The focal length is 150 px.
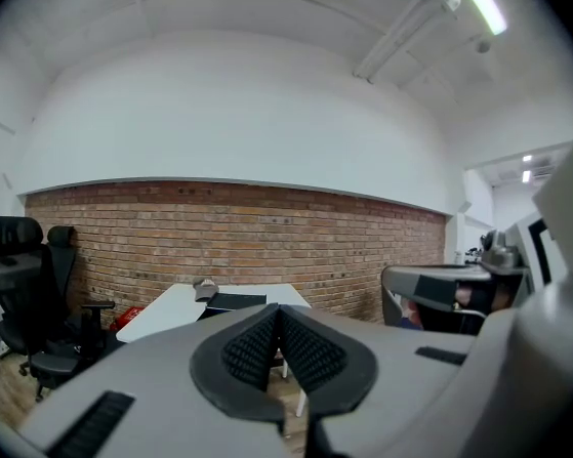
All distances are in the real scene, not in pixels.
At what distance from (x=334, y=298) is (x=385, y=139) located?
1.52 meters

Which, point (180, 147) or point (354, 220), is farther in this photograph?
point (354, 220)

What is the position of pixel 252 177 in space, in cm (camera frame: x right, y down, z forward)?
(-20.1, -30.9, 88.7)

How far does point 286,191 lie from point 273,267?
0.55m

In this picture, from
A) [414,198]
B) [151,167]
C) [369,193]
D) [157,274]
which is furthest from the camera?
[414,198]

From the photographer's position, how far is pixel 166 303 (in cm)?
60.5

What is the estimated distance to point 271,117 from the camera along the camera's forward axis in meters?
0.92

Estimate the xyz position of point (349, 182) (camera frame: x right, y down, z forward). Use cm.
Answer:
(46.3, -34.0, 108.3)

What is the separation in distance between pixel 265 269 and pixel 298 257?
9.94 inches

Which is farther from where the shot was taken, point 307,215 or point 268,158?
point 307,215

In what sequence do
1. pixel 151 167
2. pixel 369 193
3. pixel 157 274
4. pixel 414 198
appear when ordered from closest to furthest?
pixel 151 167, pixel 157 274, pixel 369 193, pixel 414 198

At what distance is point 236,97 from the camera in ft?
2.79

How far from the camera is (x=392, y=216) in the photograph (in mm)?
1401

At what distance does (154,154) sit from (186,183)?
28.3 cm

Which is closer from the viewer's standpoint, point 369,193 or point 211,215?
point 211,215

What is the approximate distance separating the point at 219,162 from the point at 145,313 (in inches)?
34.64

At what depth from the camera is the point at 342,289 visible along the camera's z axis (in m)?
1.22

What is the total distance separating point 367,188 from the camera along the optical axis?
1137 millimetres

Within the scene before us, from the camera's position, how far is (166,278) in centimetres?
85.3

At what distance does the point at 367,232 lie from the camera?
4.264 ft

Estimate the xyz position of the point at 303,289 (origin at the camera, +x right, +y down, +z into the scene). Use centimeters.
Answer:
(13.4, 45.7, 112.2)

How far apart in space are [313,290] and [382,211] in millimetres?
985

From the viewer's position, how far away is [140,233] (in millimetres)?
806
